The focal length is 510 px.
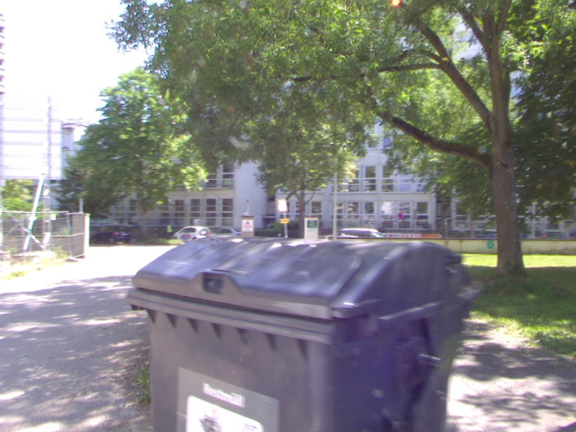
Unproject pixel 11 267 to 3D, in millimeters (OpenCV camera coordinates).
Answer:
(-9620, 1730, 17847)

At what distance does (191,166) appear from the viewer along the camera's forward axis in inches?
1677

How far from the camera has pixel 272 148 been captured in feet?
56.9

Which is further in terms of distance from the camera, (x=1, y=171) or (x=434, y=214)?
(x=434, y=214)

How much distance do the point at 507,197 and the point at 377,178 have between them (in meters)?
44.4

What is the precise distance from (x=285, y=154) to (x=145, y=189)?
32.5 m

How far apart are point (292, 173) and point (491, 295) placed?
1013 centimetres

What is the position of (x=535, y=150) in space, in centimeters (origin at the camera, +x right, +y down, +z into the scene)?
(678, -172, 1410)

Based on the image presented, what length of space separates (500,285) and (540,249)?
56.5 feet

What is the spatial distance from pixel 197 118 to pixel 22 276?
343 inches

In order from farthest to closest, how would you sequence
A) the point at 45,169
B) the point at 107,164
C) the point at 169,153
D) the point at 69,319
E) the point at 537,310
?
the point at 169,153
the point at 107,164
the point at 45,169
the point at 69,319
the point at 537,310

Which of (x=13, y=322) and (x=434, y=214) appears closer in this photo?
(x=13, y=322)

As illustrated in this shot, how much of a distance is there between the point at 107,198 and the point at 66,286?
3363 centimetres

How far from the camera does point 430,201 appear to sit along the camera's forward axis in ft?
174

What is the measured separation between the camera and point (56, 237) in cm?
2288

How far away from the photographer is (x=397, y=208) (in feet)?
178

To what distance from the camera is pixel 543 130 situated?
14627 millimetres

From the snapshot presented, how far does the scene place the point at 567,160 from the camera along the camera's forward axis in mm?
14188

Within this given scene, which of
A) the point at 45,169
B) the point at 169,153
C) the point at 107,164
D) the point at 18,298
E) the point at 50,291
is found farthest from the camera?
the point at 169,153

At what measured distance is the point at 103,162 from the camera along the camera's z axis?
39822 millimetres

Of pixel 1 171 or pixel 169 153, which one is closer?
pixel 1 171

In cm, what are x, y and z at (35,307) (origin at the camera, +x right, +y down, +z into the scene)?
(-485, 169, 984)

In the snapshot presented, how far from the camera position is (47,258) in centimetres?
1883
